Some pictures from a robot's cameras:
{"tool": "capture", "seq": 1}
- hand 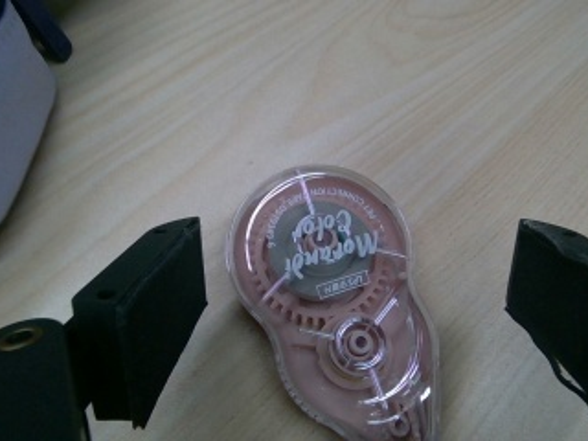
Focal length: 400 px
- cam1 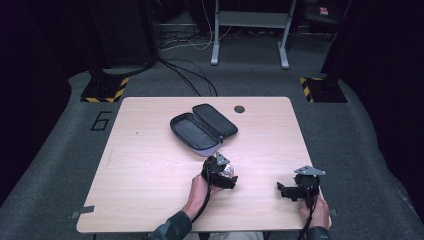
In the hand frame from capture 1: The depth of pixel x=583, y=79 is 15.6 centimeters.
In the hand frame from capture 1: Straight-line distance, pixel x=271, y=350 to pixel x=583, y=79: 16.4 centimeters.
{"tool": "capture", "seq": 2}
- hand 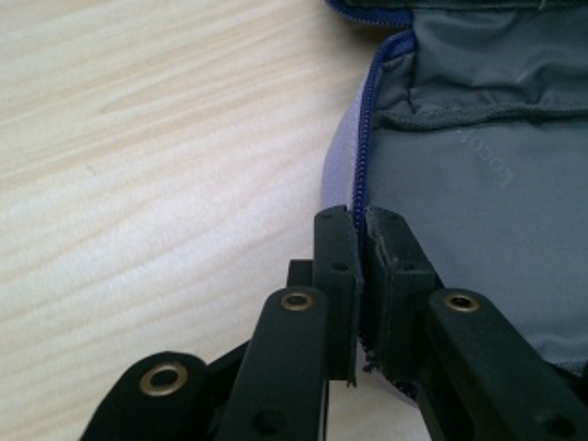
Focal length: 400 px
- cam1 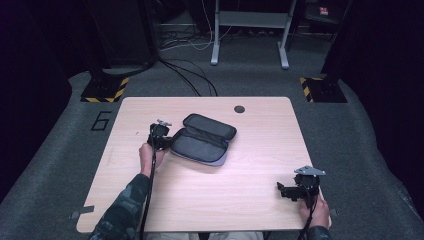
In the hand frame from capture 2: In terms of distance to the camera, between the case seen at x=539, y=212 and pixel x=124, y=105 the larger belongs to pixel x=124, y=105.
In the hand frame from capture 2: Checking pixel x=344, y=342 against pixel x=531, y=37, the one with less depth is pixel x=344, y=342.
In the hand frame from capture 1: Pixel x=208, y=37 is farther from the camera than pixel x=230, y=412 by 6.4 centimeters.
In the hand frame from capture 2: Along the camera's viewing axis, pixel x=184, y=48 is 18.0 centimeters out.
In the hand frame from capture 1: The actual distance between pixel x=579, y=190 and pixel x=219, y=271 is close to 12.5 centimeters.
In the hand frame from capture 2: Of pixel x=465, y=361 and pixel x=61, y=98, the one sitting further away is pixel x=61, y=98.
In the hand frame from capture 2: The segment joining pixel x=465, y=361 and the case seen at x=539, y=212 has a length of 10.5 centimeters.
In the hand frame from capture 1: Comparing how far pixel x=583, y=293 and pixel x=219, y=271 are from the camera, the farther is pixel x=219, y=271.
